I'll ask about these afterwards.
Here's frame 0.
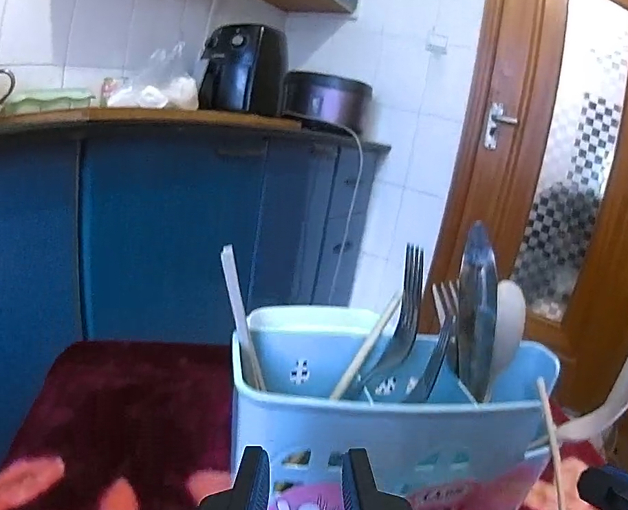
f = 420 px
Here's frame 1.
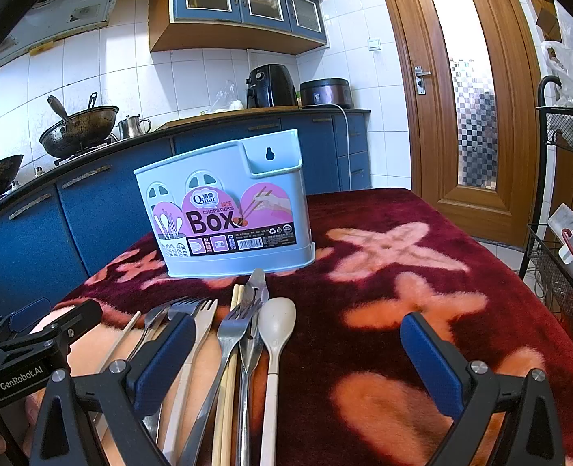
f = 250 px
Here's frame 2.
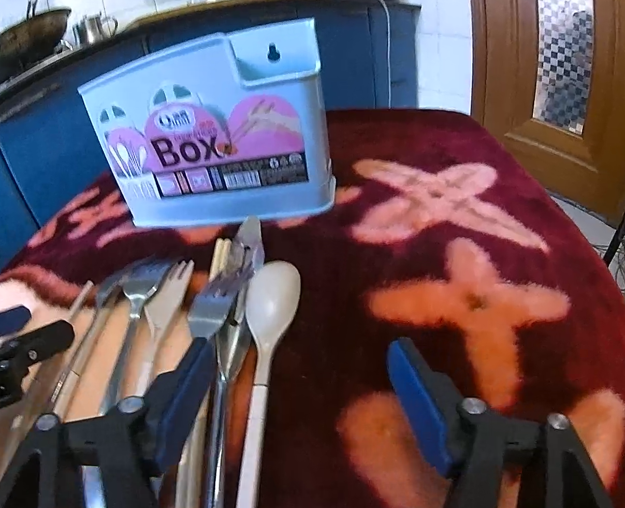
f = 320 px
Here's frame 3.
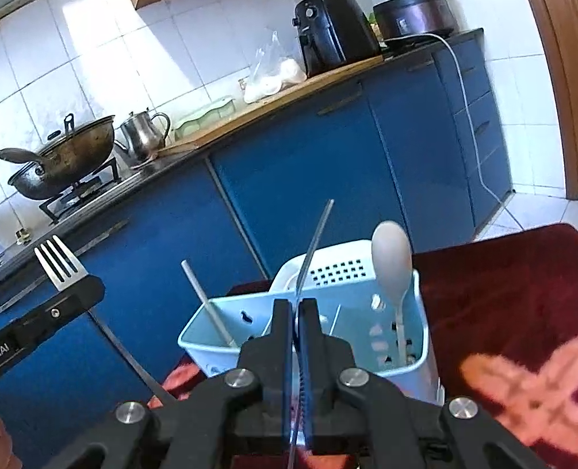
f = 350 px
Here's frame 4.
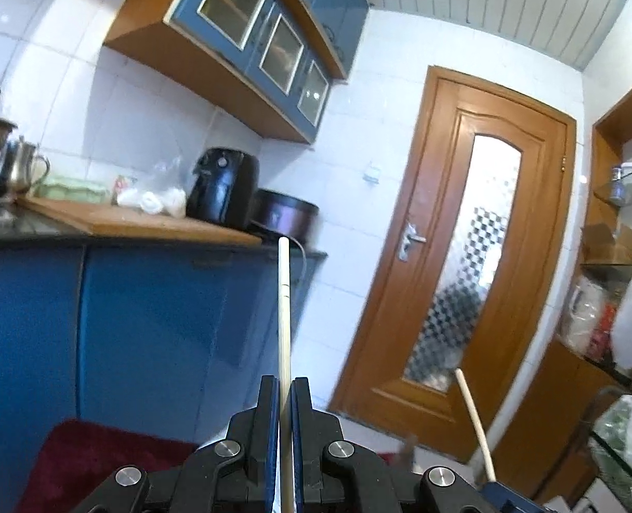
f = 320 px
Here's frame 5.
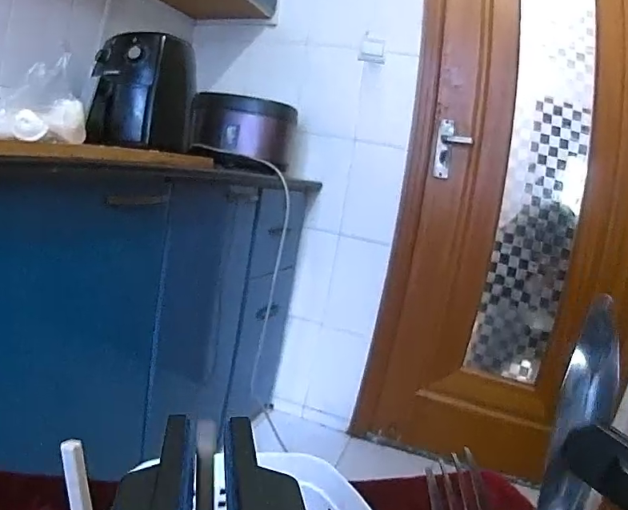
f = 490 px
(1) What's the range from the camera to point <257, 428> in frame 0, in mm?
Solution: 157
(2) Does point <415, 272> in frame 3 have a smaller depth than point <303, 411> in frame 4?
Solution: no
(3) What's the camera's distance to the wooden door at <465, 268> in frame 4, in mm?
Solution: 1406
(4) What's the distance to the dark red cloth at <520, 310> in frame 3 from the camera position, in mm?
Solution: 307
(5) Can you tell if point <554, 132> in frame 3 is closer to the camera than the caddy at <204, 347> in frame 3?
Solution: no
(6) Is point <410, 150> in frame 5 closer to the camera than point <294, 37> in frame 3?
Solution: no
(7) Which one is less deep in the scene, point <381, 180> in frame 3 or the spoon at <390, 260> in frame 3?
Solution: spoon at <390, 260> in frame 3
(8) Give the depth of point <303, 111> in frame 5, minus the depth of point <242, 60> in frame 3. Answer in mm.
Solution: 341
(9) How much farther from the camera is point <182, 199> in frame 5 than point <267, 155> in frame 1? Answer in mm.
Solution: 581
